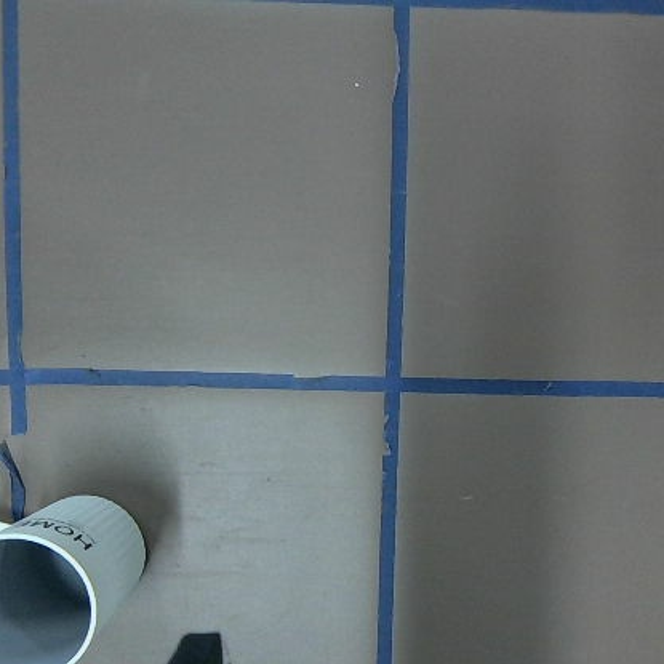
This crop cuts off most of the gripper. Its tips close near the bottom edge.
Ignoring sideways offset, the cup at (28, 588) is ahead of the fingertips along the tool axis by 12 inches.
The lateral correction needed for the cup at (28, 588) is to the left.
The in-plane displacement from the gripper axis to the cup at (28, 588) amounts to 9 inches to the left and 4 inches down.
